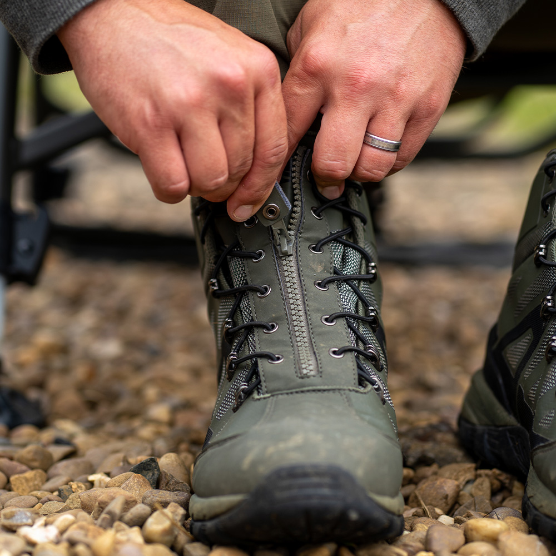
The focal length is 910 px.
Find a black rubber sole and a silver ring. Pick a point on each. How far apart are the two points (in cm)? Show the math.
Black rubber sole: pixel (302, 512), depth ~ 41.2 cm
Silver ring: pixel (381, 143), depth ~ 51.2 cm
Difference across the image ~ 18.8 cm
Depth difference = 51.2 - 41.2 = 10.0 cm
Straight-line distance = sqrt(difference across the image**2 + depth difference**2) = sqrt(18.8**2 + 10.0**2) = 21.3 cm
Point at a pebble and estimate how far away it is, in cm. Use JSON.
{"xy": [104, 498], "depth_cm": 48.4}
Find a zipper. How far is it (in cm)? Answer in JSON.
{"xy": [295, 281], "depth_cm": 52.1}
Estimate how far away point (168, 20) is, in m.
0.466
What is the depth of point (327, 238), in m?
0.540
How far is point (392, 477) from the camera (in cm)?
45.2
